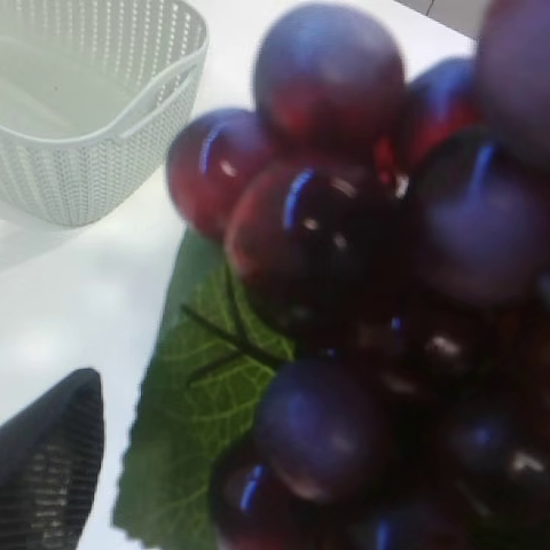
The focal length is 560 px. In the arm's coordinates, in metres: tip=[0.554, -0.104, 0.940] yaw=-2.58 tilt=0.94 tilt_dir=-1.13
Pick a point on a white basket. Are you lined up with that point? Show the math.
White basket: at (67, 127)
Where the gripper would land, going straight down: (204, 523)
Offset right in the image ≈ -0.111 m
Offset up in the image ≈ 0.247 m
Image right, in the arm's axes = (cos(yaw), sin(yaw)) = (cos(-2.58), sin(-2.58)) = (-0.846, -0.533)
Image up, in the arm's axes = (-sin(yaw), cos(yaw)) = (0.533, -0.846)
Move = offset right * image right + offset up * image up = -0.111 * (-0.846, -0.533) + 0.247 * (0.533, -0.846) = (0.226, -0.150) m
Goal = tip + move = (0.554, -0.104) + (0.226, -0.150) = (0.780, -0.254) m
Length of the move = sqrt(0.226^2 + (-0.150)^2) = 0.271 m
Lined up (within 0.02 m)? 0.271 >= 0.02, so no
